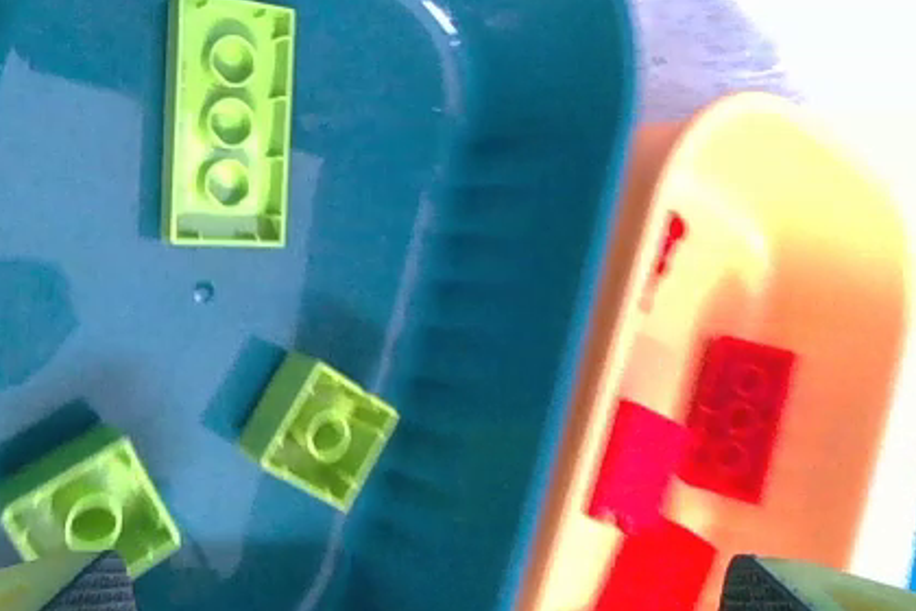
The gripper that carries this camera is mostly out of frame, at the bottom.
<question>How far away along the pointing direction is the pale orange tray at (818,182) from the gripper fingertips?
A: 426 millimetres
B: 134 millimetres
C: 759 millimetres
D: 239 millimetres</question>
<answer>D</answer>
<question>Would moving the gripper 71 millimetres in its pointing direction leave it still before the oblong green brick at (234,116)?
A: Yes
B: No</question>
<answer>A</answer>
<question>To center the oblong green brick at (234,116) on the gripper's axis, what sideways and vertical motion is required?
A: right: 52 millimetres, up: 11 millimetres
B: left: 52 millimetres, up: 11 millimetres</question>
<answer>B</answer>
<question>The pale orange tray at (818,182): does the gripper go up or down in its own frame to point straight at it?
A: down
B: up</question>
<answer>A</answer>
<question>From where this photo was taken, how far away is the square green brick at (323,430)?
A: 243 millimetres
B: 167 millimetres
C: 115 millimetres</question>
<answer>A</answer>
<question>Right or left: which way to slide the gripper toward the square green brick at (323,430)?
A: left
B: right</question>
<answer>A</answer>
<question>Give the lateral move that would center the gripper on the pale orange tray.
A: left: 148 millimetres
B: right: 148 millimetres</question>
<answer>B</answer>
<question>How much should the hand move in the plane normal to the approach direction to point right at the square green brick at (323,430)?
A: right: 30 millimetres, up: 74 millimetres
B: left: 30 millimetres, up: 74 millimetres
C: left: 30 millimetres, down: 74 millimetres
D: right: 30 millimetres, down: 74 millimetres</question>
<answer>C</answer>
